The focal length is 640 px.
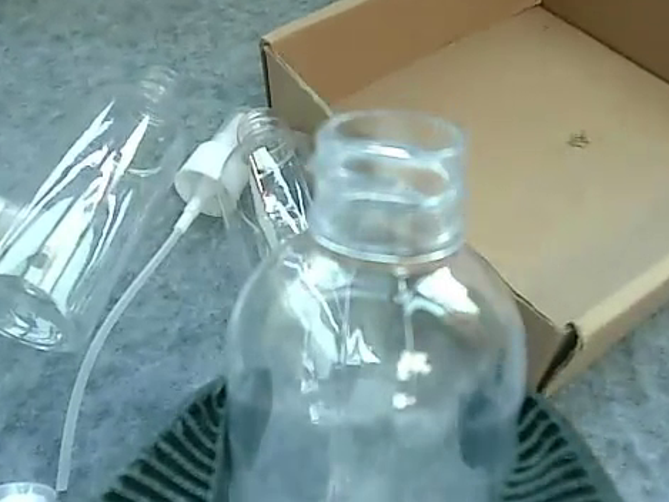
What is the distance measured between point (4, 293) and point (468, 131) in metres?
0.177

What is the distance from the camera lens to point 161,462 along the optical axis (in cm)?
9.6

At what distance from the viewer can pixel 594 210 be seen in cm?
23.4

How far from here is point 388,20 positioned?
26.0cm

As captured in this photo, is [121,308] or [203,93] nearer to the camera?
[121,308]

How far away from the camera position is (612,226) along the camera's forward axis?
22.9 centimetres

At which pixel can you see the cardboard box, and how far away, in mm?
(558, 127), 260 mm

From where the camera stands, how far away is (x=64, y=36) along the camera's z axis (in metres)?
0.311

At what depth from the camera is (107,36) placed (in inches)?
12.21

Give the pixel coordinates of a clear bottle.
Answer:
[373, 370]

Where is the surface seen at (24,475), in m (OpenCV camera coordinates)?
(-0.088, 0.064, 0.184)

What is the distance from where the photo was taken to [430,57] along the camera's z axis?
287 mm

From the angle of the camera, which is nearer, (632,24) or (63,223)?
(63,223)

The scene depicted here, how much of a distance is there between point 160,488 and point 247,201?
157mm

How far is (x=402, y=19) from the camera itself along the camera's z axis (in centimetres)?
26.4

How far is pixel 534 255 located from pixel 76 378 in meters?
0.156

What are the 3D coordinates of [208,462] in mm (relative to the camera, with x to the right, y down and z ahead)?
(-19, 32, 98)

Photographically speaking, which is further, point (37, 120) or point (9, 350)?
point (37, 120)

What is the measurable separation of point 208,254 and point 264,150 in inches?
1.69
